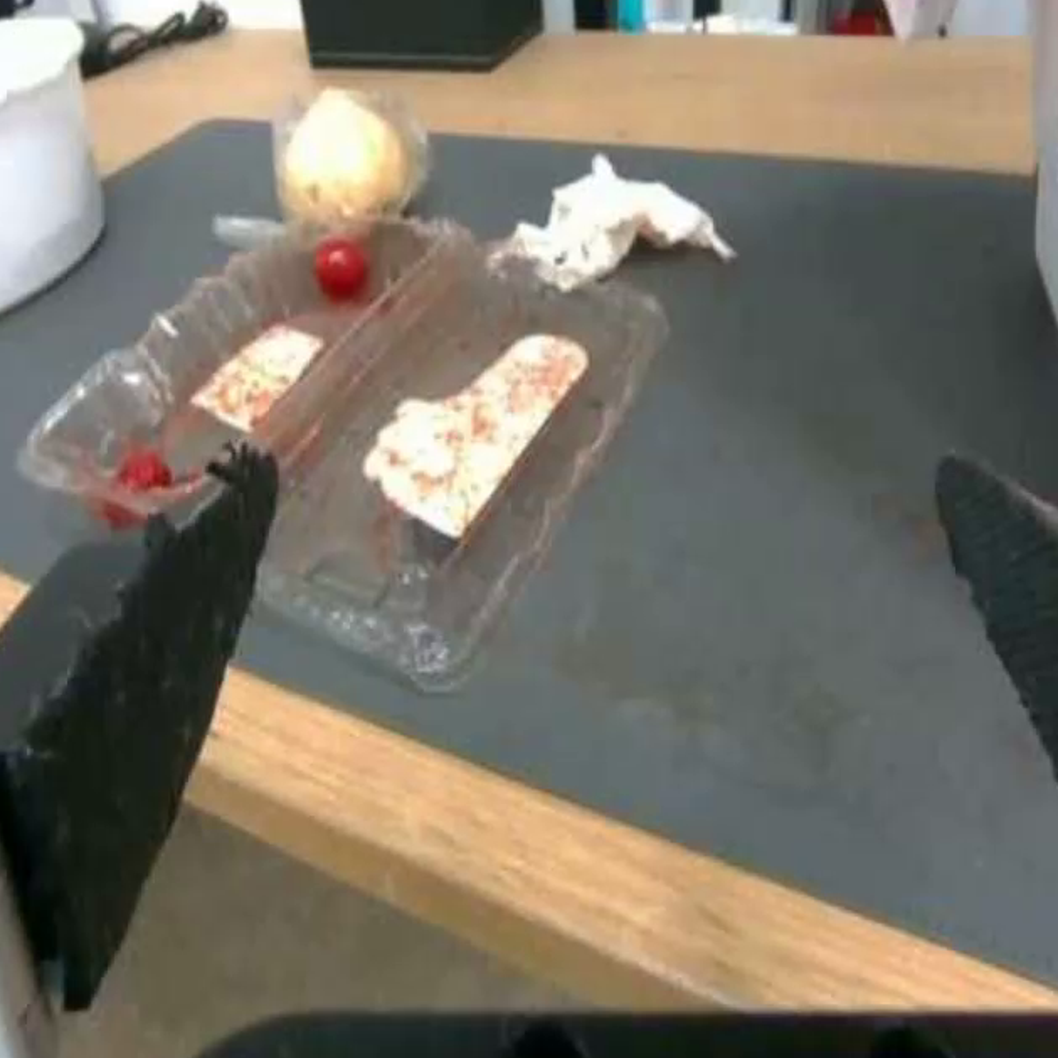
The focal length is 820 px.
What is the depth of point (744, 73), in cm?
66.4
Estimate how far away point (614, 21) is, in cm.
97.2
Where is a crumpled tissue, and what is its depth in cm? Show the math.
Location: (611, 226)
Opposite edges: (510, 236), (692, 201)
Apparent size = √((692 - 510)² + (236 - 201)²) = 185 px
Actual size ≈ 10.4 cm
Distance from the camera = focal length · actual size / apparent size = 820 · 10.4 / 185 = 46.1 cm
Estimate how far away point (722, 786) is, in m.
0.239
